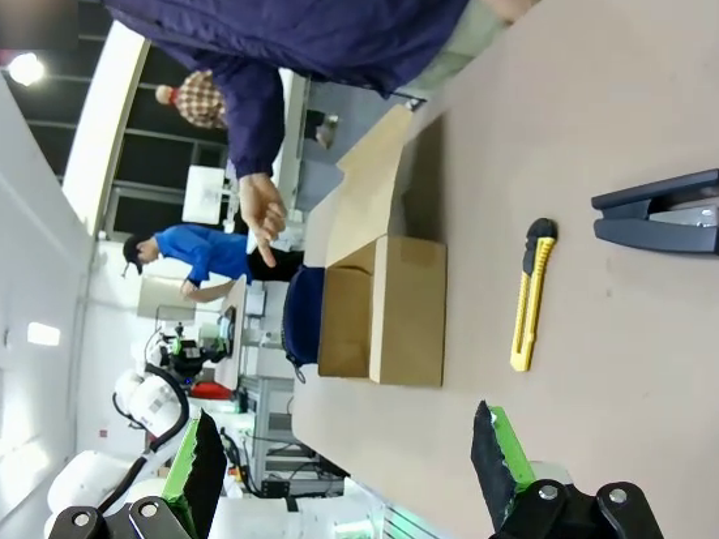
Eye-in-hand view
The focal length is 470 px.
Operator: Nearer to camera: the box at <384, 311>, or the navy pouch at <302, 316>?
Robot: The box.
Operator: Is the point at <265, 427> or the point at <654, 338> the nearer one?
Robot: The point at <654, 338>.
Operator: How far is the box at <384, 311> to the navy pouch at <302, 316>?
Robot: 439 millimetres.
